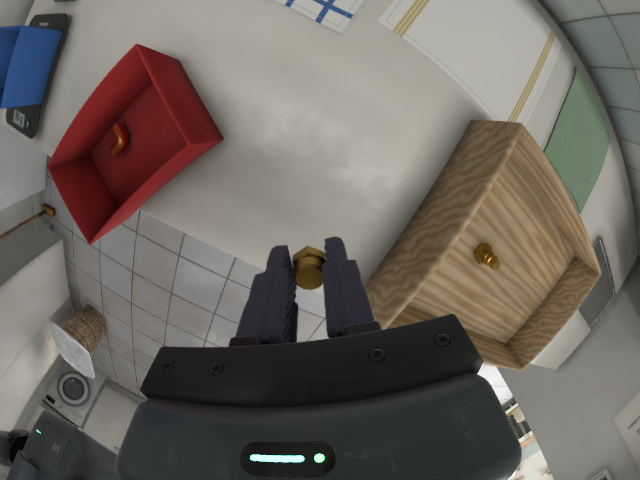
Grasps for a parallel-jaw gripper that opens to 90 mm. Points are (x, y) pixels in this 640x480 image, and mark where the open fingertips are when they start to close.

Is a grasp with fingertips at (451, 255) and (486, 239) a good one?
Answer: No

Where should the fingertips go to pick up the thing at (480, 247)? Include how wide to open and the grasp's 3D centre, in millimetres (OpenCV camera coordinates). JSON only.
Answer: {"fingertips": [[465, 268], [500, 238]], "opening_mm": 70, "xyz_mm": [232, 19, 300]}

